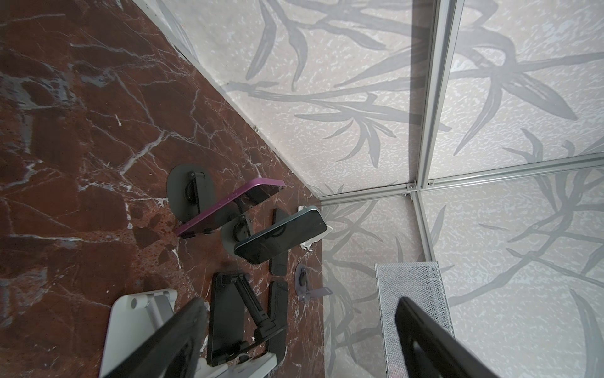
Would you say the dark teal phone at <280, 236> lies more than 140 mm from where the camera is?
yes
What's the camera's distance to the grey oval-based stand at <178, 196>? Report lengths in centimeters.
about 29.5 cm
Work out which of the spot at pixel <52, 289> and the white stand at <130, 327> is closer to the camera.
the spot at pixel <52, 289>
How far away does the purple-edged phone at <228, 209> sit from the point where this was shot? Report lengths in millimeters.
about 270 mm
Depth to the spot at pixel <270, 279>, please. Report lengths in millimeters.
about 470 mm
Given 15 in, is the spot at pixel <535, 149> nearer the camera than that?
no
